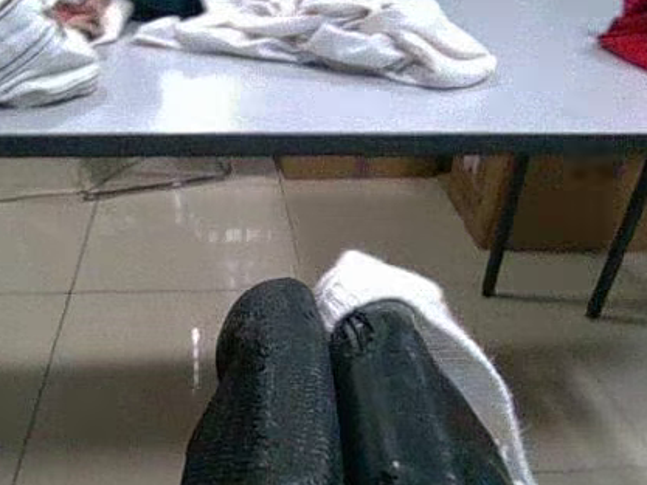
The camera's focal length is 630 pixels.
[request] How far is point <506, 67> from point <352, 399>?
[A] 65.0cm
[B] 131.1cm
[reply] A
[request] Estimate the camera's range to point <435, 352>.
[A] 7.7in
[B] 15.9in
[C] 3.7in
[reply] C
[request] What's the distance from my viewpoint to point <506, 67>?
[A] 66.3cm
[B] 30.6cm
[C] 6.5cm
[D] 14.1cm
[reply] A
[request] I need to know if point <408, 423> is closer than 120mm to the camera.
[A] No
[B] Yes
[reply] B
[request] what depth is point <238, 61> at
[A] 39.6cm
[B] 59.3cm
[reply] B
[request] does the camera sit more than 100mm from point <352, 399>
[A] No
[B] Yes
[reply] A
